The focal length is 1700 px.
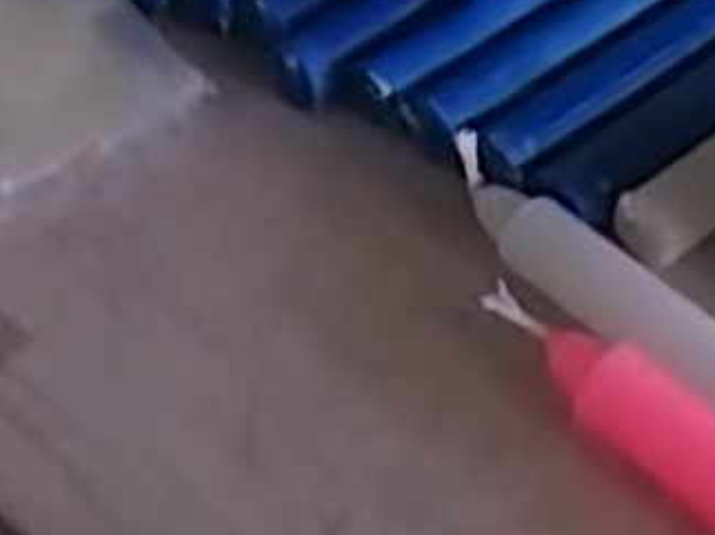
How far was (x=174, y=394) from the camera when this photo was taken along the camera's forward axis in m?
0.46

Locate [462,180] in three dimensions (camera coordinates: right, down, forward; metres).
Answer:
(0.030, -0.025, 0.490)

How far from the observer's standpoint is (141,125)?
514 millimetres

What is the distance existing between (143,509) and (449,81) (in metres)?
0.15

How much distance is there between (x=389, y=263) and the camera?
0.48 metres

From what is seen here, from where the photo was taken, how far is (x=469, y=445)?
43.9 centimetres

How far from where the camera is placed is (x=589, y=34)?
1.692 ft

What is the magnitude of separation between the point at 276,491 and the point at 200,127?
0.419ft

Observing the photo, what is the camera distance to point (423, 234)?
0.48 metres

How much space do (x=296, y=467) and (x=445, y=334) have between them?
0.177 ft

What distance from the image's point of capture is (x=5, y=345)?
0.47m

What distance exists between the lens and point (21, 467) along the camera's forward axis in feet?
1.48

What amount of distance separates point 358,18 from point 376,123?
0.115 ft

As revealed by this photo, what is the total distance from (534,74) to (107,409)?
0.516ft

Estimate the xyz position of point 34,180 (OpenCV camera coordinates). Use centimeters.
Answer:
(-9.4, -2.6, 50.7)

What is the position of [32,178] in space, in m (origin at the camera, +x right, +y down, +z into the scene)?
(-0.094, -0.026, 0.507)

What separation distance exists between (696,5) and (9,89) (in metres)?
0.21

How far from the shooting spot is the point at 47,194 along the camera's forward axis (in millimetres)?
506
